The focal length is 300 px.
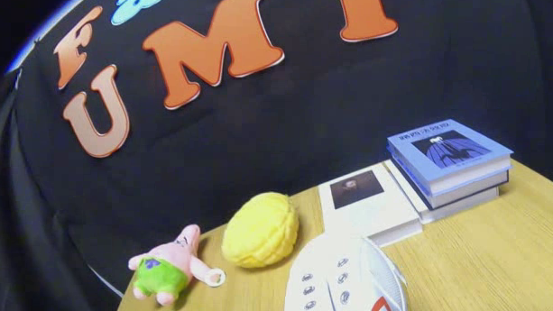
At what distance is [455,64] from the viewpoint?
69.4 cm

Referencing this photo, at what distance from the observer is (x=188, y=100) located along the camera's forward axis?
2.666ft

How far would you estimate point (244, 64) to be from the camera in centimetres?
77.0

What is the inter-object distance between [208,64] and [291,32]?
233mm

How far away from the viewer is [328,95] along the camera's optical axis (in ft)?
2.537

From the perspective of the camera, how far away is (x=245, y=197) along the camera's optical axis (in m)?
0.888

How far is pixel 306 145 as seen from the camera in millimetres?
821

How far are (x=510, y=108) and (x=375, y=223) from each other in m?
0.656

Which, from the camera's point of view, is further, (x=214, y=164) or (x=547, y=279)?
(x=214, y=164)

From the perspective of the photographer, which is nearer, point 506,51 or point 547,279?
point 547,279

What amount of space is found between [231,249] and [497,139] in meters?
0.820

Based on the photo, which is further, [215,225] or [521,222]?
[215,225]

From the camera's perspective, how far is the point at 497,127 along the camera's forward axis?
71.7 cm

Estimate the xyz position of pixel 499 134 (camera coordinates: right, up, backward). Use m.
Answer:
(0.653, 0.114, -0.721)

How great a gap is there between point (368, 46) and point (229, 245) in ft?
2.079

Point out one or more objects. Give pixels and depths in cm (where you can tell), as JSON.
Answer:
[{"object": "yellow round plush", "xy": [262, 231], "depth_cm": 50.2}, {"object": "pink star plush", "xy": [172, 267], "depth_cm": 57.1}, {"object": "white lace-up shoe", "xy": [341, 298]}, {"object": "white book", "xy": [368, 204], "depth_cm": 51.0}, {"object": "wooden table", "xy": [530, 289], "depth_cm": 21.0}]

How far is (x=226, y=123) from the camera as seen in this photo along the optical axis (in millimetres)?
823

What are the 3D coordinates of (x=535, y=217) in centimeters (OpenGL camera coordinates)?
(38.4, -8.9, -31.1)
